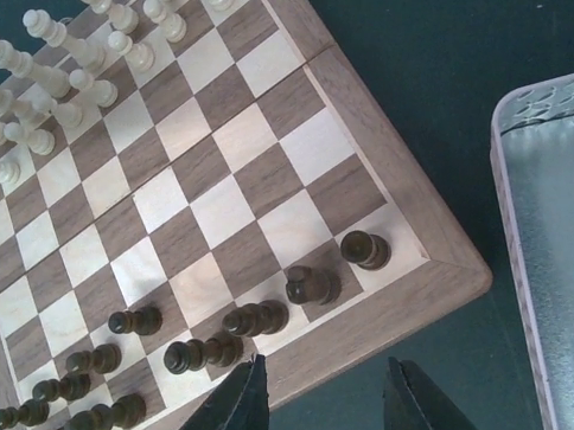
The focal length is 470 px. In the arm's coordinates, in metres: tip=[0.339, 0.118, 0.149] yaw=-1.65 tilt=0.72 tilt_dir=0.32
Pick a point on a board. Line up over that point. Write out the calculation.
Board: at (248, 181)
Spot straight below the gripper: (417, 346)
Offset right in the picture ≈ -0.080 m
Offset up in the picture ≈ 0.084 m
Picture right, in the arm's axes = (cos(yaw), sin(yaw)) = (cos(-1.65), sin(-1.65)) = (-0.079, -0.997)
Picture up, in the arm's axes = (-sin(yaw), cos(yaw)) = (0.997, -0.079)
Move = offset right × picture right + offset up × picture up = -0.080 × (-0.079, -0.997) + 0.084 × (0.997, -0.079) = (0.090, 0.073) m
Goal = tip + move = (0.339, 0.118) + (0.090, 0.073) = (0.429, 0.191) m
Length of the move = √(0.090² + 0.073²) = 0.116 m
Lined up before moving (within 0.02 m)? 0.116 ≥ 0.02, so no
